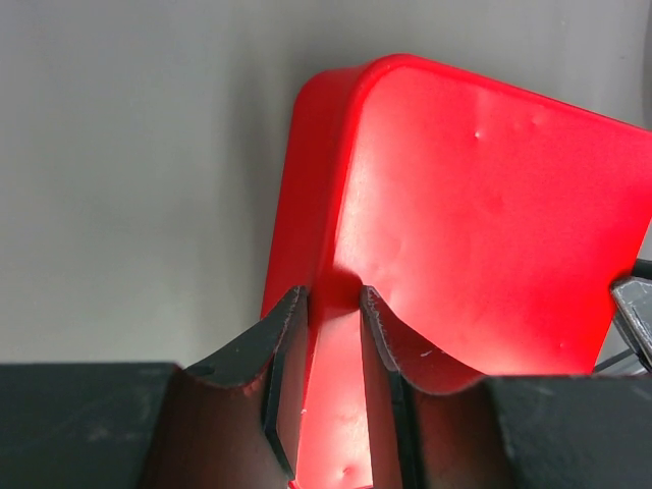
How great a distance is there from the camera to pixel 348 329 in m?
0.147

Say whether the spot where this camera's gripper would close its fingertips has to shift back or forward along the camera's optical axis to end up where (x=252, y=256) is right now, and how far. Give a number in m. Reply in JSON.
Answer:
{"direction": "forward", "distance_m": 0.041}

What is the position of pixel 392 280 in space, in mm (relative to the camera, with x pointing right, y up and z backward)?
(23, -13, -149)

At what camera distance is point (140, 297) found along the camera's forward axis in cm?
17.3

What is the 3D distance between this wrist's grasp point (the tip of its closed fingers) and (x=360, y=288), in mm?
12

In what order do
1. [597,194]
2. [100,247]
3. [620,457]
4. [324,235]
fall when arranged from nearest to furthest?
[620,457] → [324,235] → [100,247] → [597,194]

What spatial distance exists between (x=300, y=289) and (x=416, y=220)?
4.9 centimetres

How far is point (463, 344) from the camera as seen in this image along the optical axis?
175 millimetres

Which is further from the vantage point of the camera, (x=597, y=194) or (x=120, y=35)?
(x=597, y=194)

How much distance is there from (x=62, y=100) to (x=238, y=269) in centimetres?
9.6

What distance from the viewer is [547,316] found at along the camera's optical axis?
191 mm

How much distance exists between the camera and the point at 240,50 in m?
0.161

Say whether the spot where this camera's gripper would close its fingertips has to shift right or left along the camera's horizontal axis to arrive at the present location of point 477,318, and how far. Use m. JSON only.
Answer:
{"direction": "right", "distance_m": 0.063}

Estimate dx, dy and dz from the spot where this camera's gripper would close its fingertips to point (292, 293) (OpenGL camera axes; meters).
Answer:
(-0.014, 0.003, 0.017)

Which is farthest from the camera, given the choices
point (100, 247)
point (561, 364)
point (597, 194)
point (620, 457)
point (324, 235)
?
point (561, 364)

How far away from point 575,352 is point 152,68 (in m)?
0.240

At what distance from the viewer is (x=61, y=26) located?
0.134 metres

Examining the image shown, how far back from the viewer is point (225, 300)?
19.1cm

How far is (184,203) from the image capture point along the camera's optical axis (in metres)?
0.169

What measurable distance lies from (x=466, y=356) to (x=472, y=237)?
0.056m

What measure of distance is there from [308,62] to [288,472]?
157mm

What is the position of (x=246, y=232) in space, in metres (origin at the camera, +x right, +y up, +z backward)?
(-0.040, 0.006, -0.186)

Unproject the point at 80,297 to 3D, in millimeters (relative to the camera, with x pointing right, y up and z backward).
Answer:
(-103, -22, -162)

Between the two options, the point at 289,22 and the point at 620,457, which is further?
the point at 289,22

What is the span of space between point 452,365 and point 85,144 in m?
0.148

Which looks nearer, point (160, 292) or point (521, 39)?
point (160, 292)

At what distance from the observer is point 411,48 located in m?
0.194
